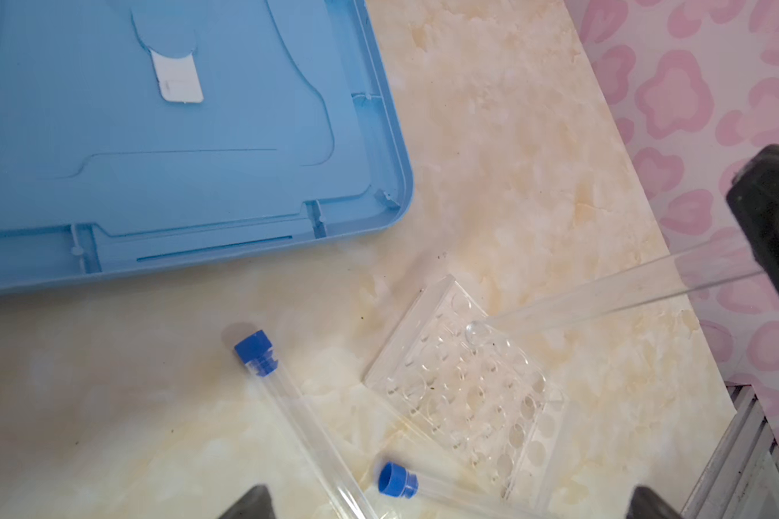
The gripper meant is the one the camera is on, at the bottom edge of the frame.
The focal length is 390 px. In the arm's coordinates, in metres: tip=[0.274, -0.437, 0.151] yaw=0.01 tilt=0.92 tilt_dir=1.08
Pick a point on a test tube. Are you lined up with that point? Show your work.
Test tube: pixel (358, 517)
Where the gripper would land if lowered straight down: (301, 462)
Error right in the picture ≈ 0.034 m
Error up in the picture ≈ -0.029 m
Picture right, in the arm's axes = (cos(yaw), sin(yaw)) = (cos(0.01), sin(0.01)) = (1.000, 0.010)
Picture up, in the arm's axes = (-sin(yaw), cos(yaw)) = (-0.010, 1.000)
Move = error right × picture right + error up × picture up = 0.034 × (1.000, 0.010) + (-0.029) × (-0.010, 1.000) = (0.034, -0.029) m
New position = tip + move = (0.274, -0.437) + (0.034, -0.029) = (0.308, -0.466) m
Length of the move = √(0.034² + (-0.029)²) = 0.045 m
Lined up (within 0.02 m)? 0.045 ≥ 0.02, so no
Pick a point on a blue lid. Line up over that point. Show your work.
Blue lid: pixel (151, 113)
Where the gripper would land if lowered straight down: (301, 462)
Error right in the picture ≈ -0.093 m
Error up in the picture ≈ 0.161 m
Picture right, in the arm's axes = (cos(yaw), sin(yaw)) = (cos(0.01), sin(0.01)) = (1.000, 0.010)
Picture up, in the arm's axes = (-sin(yaw), cos(yaw)) = (-0.010, 1.000)
Move = error right × picture right + error up × picture up = -0.093 × (1.000, 0.010) + 0.161 × (-0.010, 1.000) = (-0.095, 0.160) m
New position = tip + move = (0.274, -0.437) + (-0.095, 0.160) = (0.179, -0.277) m
Length of the move = √((-0.095)² + 0.160²) = 0.186 m
Lined up already (within 0.02 m)? 0.186 ≥ 0.02, so no
